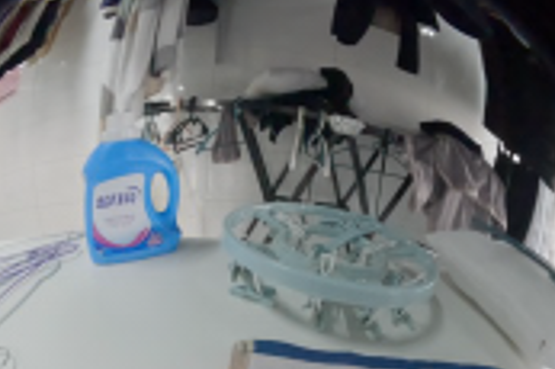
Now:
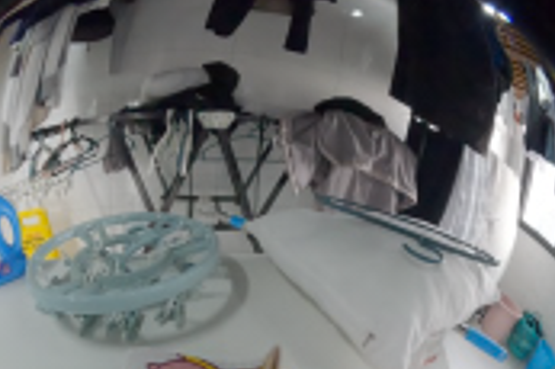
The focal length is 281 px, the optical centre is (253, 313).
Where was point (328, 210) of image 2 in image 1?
[490, 236]
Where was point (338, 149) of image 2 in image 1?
[452, 172]
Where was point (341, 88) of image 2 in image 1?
[434, 110]
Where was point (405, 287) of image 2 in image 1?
out of view
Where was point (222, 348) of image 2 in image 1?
[454, 349]
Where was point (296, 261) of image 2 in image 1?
[487, 278]
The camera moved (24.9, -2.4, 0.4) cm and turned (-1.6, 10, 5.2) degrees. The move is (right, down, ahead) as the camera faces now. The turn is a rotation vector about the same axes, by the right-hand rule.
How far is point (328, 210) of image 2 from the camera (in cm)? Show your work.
In image 1: (490, 236)
Lens distortion: too large to triangulate
Depth ≈ 43.9 cm
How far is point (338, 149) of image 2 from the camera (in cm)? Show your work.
In image 1: (452, 172)
Lens distortion: too large to triangulate
Depth ≈ 82.0 cm
